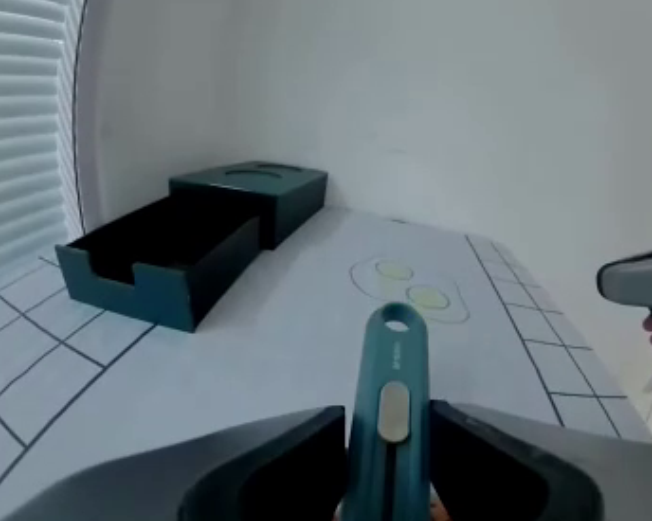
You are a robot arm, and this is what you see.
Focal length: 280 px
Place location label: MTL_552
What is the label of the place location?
The place location label is MTL_552.
Camera distance of the teal utility knife at (391, 423)?
9.3 centimeters.
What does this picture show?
A gripper holds a teal utility knife above a white surface with black grid lines and a fried-egg drawing, with an open dark green box near a white wall.
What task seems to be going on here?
The gripper seems to be moving a utility knife, possibly to put it in the open dark green box.
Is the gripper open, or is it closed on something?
The gripper is closed on a teal utility knife.
